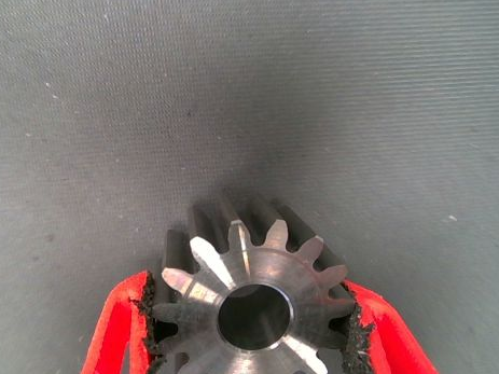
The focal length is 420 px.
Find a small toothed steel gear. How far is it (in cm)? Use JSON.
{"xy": [254, 309], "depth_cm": 8.5}
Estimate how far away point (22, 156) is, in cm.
10.7
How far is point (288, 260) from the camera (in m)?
0.083
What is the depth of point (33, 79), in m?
0.103
